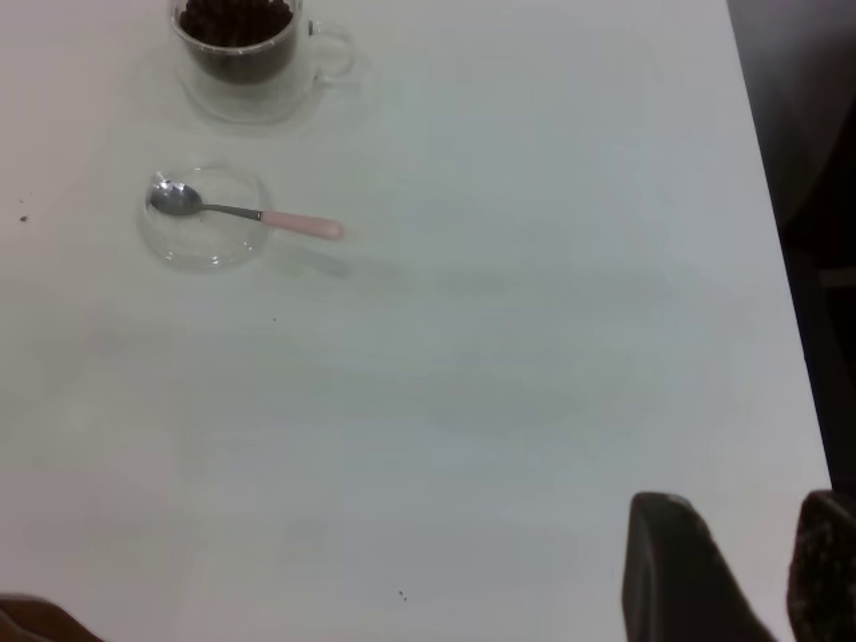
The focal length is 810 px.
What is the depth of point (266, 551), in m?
0.45
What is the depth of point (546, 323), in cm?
52.9
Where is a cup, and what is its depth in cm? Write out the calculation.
Position in the image: (254, 83)
Opposite edges: (173, 61), (353, 61)
Span in pixels = 353 - 173 = 180 px
Physical span ≈ 13.5 cm
Depth = focal length × physical span / span in pixels = 810 × 13.5 / 180 = 60.8 cm
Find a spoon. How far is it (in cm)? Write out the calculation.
Position in the image: (174, 199)
Opposite edges: (149, 192), (335, 239)
Span in pixels = √((335 - 149)² + (239 - 192)²) = 192 px
Physical span ≈ 13.0 cm
Depth = focal length × physical span / span in pixels = 810 × 13.0 / 192 = 54.8 cm
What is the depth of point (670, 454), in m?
0.49
